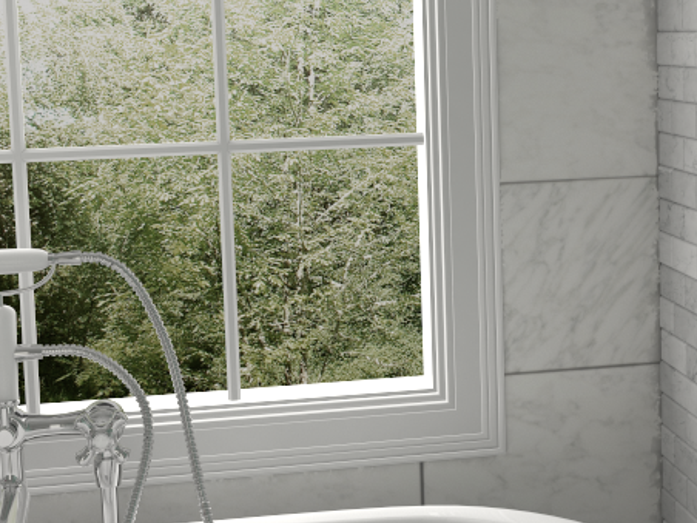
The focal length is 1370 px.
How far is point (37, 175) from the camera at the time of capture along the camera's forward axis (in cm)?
760

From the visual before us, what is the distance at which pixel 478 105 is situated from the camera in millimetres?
2650

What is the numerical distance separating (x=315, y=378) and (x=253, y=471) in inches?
207

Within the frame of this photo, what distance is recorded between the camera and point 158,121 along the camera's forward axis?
7622 millimetres

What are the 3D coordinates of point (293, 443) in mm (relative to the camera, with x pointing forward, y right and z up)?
(2719, -105, -354)

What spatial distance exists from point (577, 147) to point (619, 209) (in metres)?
0.15

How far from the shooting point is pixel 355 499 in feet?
9.04

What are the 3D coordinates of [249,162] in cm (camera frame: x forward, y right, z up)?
(772, -56, 56)

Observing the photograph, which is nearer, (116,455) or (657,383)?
(116,455)

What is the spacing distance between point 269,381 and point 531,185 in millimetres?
5375

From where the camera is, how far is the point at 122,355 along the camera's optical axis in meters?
7.82

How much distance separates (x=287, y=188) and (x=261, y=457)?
5.12 m

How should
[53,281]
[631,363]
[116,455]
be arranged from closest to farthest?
[116,455], [631,363], [53,281]

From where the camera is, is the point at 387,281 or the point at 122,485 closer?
the point at 122,485

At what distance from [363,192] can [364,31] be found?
0.91m

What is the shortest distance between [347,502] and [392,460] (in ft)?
0.40

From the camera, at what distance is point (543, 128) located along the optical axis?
268 cm

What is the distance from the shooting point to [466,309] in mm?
2717

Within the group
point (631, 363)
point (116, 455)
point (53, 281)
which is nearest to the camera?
point (116, 455)

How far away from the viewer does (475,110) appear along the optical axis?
265cm

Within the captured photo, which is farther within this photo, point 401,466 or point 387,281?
point 387,281

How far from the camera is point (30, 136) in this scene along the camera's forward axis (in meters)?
7.56

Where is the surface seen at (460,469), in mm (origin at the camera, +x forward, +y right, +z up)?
(2772, 226, -417)
